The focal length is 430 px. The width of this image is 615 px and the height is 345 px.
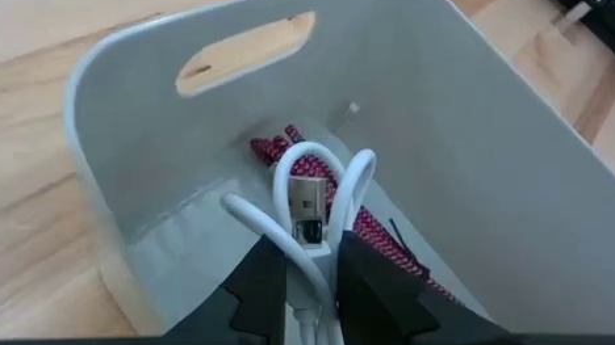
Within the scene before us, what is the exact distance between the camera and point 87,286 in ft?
0.425

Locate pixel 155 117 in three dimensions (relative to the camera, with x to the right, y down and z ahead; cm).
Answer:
(-4.2, -1.5, 11.5)

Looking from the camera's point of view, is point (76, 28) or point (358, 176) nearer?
point (358, 176)

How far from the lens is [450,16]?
0.489ft

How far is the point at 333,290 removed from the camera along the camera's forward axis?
0.098 meters

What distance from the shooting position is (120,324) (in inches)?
5.09

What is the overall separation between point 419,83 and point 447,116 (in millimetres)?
16

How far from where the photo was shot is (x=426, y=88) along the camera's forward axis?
0.168m

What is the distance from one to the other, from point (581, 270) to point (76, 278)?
0.180 metres

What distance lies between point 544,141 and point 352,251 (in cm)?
9.7

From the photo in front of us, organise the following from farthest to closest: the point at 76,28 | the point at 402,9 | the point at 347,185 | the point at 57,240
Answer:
1. the point at 76,28
2. the point at 402,9
3. the point at 57,240
4. the point at 347,185

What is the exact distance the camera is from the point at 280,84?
155mm

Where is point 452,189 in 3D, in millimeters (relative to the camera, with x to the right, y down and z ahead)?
(60, 7, 184)

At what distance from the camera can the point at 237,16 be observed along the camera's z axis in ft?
0.358

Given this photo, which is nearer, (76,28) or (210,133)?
(210,133)

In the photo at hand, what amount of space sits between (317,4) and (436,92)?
0.201 feet

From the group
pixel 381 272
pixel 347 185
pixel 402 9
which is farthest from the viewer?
pixel 402 9

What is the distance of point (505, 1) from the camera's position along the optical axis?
383 mm

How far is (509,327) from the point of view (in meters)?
0.197

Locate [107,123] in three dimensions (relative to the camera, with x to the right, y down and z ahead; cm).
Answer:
(-4.9, -1.2, 10.0)

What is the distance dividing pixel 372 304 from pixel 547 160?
0.112m

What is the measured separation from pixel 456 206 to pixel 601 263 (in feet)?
0.173

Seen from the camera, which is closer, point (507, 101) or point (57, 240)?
point (57, 240)
